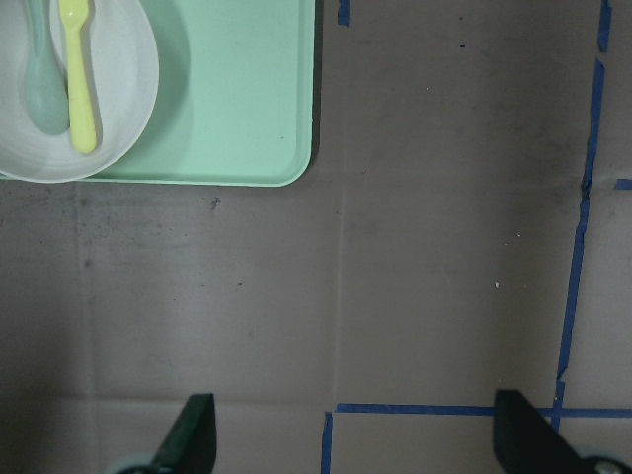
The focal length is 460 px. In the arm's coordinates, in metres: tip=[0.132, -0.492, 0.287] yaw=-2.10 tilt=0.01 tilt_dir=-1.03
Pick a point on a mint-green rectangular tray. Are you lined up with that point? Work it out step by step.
Mint-green rectangular tray: at (231, 120)
Spot straight below the gripper: (330, 264)
Gap right in the picture ≈ -0.088 m
Gap up in the picture ≈ 0.139 m
Picture right, in the arm's axes = (cos(yaw), sin(yaw)) = (cos(-2.10), sin(-2.10)) = (-0.505, -0.863)
Picture up, in the arm's axes = (-sin(yaw), cos(yaw)) = (0.863, -0.505)
Move = gap right · picture right + gap up · picture up = -0.088 · (-0.505, -0.863) + 0.139 · (0.863, -0.505) = (0.164, 0.006) m
New position = tip + move = (0.132, -0.492) + (0.164, 0.006) = (0.296, -0.486) m
Length of the move = √(0.164² + 0.006²) = 0.164 m
Lined up (within 0.02 m)? 0.164 ≥ 0.02, so no
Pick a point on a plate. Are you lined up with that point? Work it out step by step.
Plate: at (121, 51)
Spot straight below the gripper: (330, 264)
Gap right in the picture ≈ -0.183 m
Gap up in the picture ≈ 0.201 m
Picture right, in the arm's axes = (cos(yaw), sin(yaw)) = (cos(-2.10), sin(-2.10)) = (-0.505, -0.863)
Picture up, in the arm's axes = (-sin(yaw), cos(yaw)) = (0.863, -0.505)
Move = gap right · picture right + gap up · picture up = -0.183 · (-0.505, -0.863) + 0.201 · (0.863, -0.505) = (0.266, 0.056) m
New position = tip + move = (0.132, -0.492) + (0.266, 0.056) = (0.398, -0.436) m
Length of the move = √(0.266² + 0.056²) = 0.272 m
Lined up (within 0.02 m)? 0.272 ≥ 0.02, so no
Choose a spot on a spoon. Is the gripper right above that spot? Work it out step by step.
Spoon: at (46, 99)
Spot straight below the gripper: (330, 264)
Gap right in the picture ≈ -0.256 m
Gap up in the picture ≈ 0.162 m
Picture right, in the arm's axes = (cos(yaw), sin(yaw)) = (cos(-2.10), sin(-2.10)) = (-0.505, -0.863)
Picture up, in the arm's axes = (-sin(yaw), cos(yaw)) = (0.863, -0.505)
Move = gap right · picture right + gap up · picture up = -0.256 · (-0.505, -0.863) + 0.162 · (0.863, -0.505) = (0.269, 0.139) m
New position = tip + move = (0.132, -0.492) + (0.269, 0.139) = (0.401, -0.353) m
Length of the move = √(0.269² + 0.139²) = 0.303 m
Lined up (within 0.02 m)? 0.303 ≥ 0.02, so no
